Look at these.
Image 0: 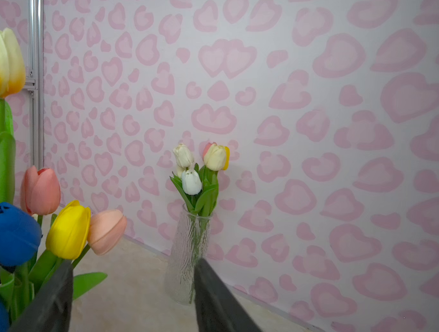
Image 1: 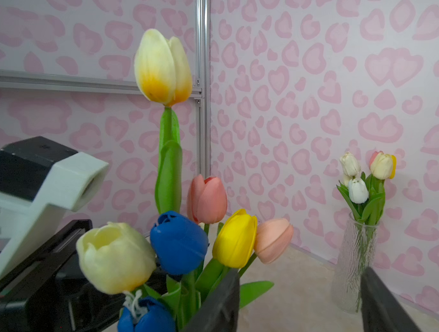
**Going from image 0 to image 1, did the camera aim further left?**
yes

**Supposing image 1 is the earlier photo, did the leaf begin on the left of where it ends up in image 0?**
no

